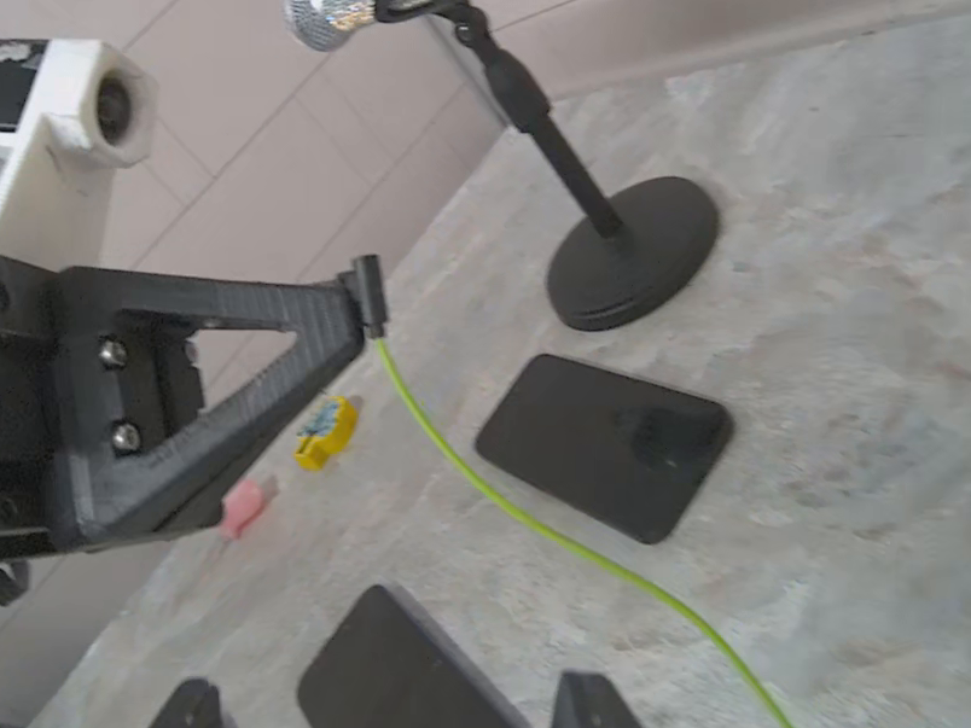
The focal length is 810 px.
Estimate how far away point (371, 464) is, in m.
0.566
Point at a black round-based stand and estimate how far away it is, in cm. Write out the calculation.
Location: (618, 275)
Endpoints: (555, 310), (709, 196)
Size in pixels = sqrt((709 - 555)**2 + (310 - 196)**2) = 192 px
Physical size ~ 11.2 cm
Depth = focal length * physical size / size in pixels = 810 * 11.2 / 192 = 47.2 cm
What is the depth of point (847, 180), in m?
0.435
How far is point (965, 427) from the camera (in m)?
0.302
